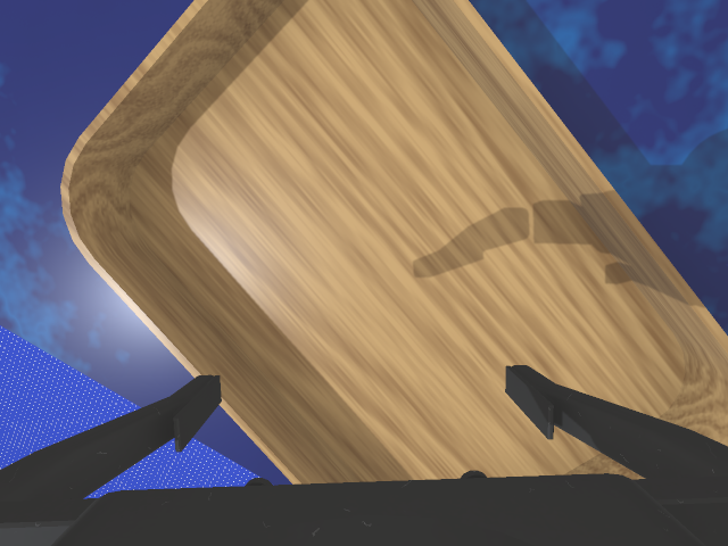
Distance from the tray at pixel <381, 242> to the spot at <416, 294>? 3.6 centimetres
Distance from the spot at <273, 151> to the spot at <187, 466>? 151.6 centimetres
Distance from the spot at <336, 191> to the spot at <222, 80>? 8.6 centimetres
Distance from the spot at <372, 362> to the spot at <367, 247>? 7.0 centimetres
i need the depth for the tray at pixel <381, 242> 21.6 centimetres
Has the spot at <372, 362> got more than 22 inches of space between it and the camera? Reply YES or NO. NO
